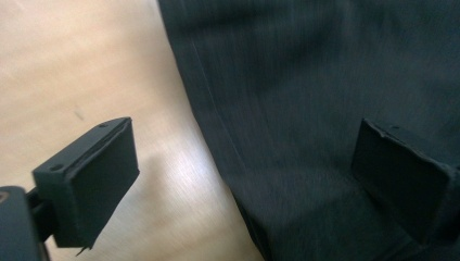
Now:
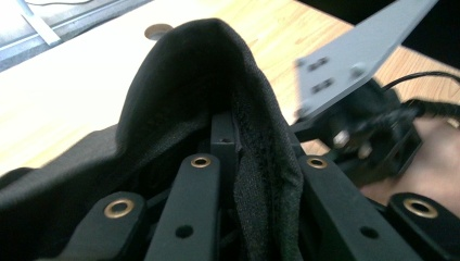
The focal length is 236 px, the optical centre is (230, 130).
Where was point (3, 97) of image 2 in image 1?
out of view
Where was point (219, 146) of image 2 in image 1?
moved
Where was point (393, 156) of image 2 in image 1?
moved
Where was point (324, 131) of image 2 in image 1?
moved
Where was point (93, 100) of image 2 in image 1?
out of view
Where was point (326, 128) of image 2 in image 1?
moved
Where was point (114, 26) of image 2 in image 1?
out of view
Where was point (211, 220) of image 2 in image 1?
on the gripper
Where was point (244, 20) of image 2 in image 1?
out of view
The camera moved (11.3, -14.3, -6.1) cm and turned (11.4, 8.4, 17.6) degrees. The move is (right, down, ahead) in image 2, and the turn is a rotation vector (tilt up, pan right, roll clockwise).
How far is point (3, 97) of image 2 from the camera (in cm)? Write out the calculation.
Match in image 1: out of view, so can't triangulate
Depth by eye ~ 31.4 cm
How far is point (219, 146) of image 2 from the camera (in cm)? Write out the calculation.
Match in image 1: it moved, so can't triangulate
Depth by eye ~ 8.7 cm
